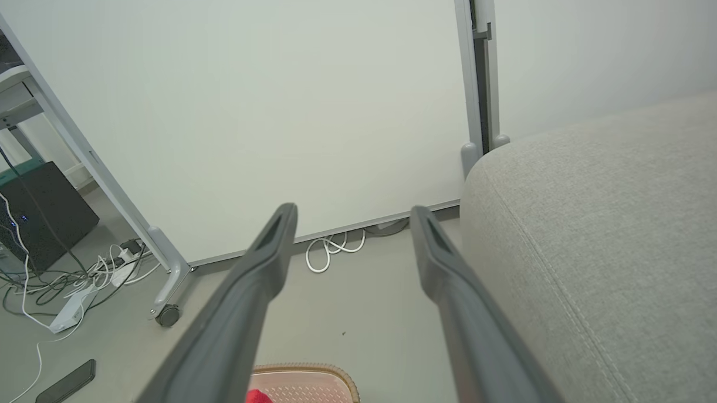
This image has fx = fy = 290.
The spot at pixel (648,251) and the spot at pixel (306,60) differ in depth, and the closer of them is the spot at pixel (648,251).
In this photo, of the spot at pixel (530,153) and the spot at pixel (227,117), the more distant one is the spot at pixel (227,117).
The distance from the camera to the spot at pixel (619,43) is 58 centimeters.
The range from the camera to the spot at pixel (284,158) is 74 centimeters.
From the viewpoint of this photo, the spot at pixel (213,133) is 70 centimeters away.
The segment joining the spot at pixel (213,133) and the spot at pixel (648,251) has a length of 79 centimeters.
